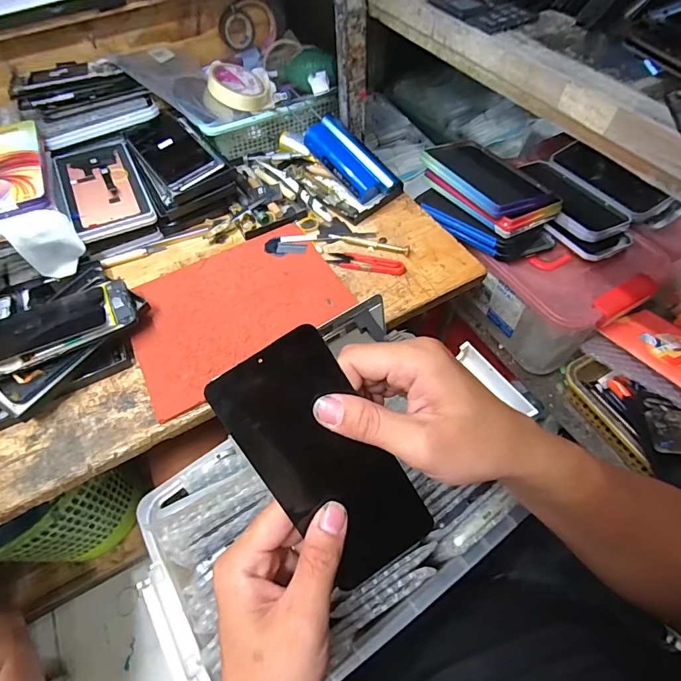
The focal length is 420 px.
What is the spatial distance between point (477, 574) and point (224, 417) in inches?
13.26

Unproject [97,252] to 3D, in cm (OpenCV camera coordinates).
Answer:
(-32.5, -11.8, 55.9)

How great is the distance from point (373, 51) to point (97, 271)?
74.2cm

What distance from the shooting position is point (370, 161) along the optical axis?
591 mm

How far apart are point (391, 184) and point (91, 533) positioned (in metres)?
0.791

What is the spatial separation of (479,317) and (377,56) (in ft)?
2.041

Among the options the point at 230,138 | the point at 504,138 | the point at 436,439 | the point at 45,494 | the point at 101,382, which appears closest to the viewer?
the point at 436,439

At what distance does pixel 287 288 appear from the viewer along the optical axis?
51.8 cm

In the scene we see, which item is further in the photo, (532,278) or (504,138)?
(504,138)

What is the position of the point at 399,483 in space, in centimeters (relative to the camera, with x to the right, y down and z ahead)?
(3.8, 9.1, 26.5)

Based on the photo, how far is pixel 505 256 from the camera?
554mm

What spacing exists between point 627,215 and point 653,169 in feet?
1.046

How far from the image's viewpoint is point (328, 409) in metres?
0.241

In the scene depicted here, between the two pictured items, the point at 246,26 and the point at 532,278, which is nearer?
the point at 532,278

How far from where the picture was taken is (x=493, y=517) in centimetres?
32.6

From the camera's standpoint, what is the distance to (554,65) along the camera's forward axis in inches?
13.50

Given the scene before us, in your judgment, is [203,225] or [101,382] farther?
[203,225]

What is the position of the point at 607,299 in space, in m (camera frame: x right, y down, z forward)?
(0.331, -0.051, 0.519)

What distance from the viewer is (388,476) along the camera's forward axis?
0.262 metres

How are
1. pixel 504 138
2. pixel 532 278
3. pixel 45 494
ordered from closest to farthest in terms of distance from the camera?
pixel 45 494, pixel 532 278, pixel 504 138

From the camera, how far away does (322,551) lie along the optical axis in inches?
9.31

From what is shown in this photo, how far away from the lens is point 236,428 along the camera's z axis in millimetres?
238

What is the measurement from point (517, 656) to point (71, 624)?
1049 millimetres
